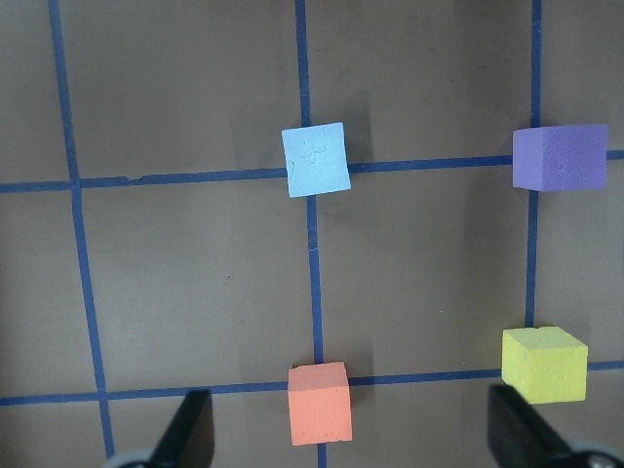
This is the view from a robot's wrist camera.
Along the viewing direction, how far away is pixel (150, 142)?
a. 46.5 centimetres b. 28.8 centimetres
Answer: a. 46.5 centimetres
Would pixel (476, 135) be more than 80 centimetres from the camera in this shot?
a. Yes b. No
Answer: b. No
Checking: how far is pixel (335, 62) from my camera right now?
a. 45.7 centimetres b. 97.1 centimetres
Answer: a. 45.7 centimetres
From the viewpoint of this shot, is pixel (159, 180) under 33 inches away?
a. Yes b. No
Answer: a. Yes
